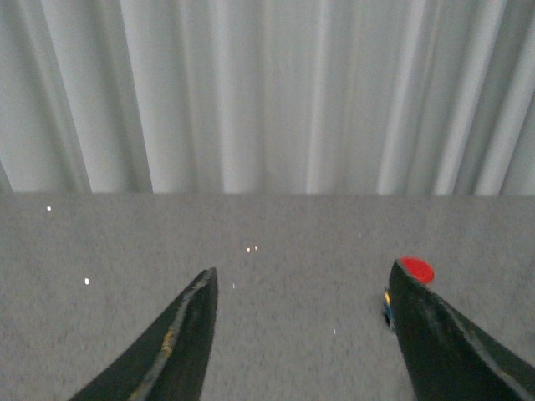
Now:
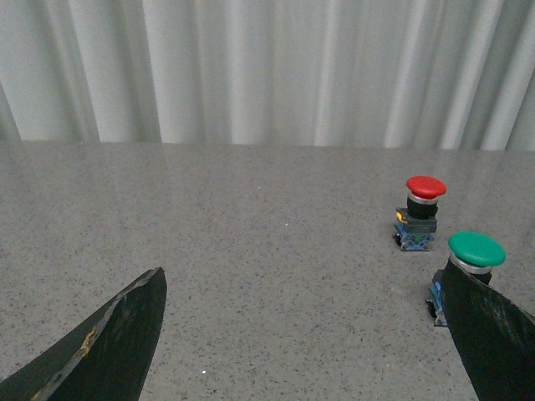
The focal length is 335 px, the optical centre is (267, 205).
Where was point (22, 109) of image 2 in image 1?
[13, 161]
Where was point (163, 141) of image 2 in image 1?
[154, 191]
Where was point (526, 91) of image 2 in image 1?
[517, 138]
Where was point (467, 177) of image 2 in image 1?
[460, 231]
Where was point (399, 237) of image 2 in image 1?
[388, 316]
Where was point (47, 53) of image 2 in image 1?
[38, 107]
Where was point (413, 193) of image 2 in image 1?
hidden
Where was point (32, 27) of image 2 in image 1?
[23, 84]
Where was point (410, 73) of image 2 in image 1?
[401, 124]
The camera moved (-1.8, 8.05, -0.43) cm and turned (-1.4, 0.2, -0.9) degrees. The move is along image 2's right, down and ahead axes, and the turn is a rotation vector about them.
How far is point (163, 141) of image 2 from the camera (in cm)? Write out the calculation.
Match in image 1: (154, 191)
Lens distortion: small
Without the rotation = (154, 191) rotated by (1.4, -0.2, 0.9) degrees = (153, 181)
Shift in y = 181 - 141 = 40 px
Pixels from centre = 181 - 205 = -24 px
Depth = (focal length × move down - pixels from centre × move ahead) / shift = (335 × 8.05 - (-24) × (-0.43)) / 40 = (2696.75 - 10.32) / 40 = 2686.43 / 40 = 67.2 cm
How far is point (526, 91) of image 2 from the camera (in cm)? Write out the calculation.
Match in image 1: (517, 138)
Lens distortion: small
Without the rotation = (517, 138) rotated by (1.4, -0.2, 0.9) degrees = (518, 134)
Shift in y = 134 - 91 = 43 px
Pixels from centre = 134 - 205 = -71 px
Depth = (focal length × move down - pixels from centre × move ahead) / shift = (335 × 8.05 - (-71) × (-0.43)) / 43 = (2696.75 - 30.53) / 43 = 2666.22 / 43 = 62.0 cm
